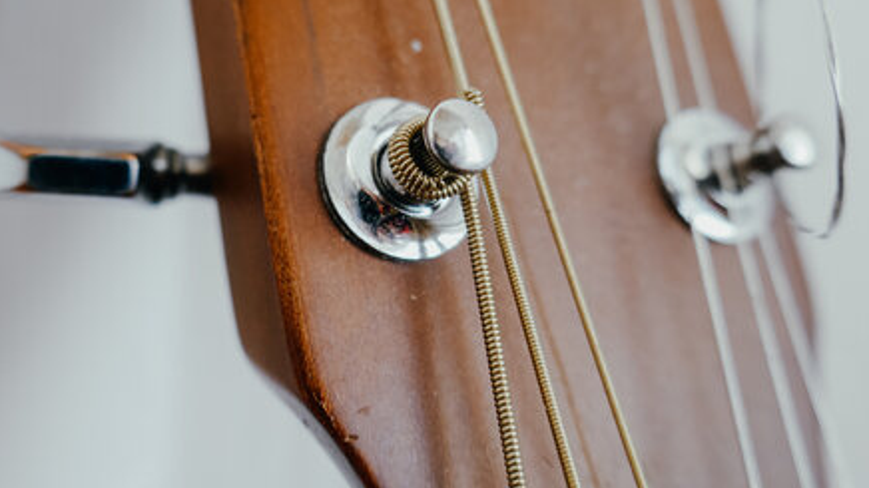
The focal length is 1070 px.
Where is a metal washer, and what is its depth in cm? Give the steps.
Pixel: (367, 194)
Edge pixels: (341, 116), (423, 259)
Span in pixels = √((423 - 341)² + (259 - 116)²) = 165 px
Actual span ≈ 1.5 cm
Depth = focal length × actual span / span in pixels = 1070 × 1.5 / 165 = 9.7 cm
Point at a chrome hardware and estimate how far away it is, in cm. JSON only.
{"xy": [90, 170], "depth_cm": 10.4}
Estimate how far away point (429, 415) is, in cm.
9.5
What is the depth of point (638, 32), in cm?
13.3
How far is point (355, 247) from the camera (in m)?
0.098
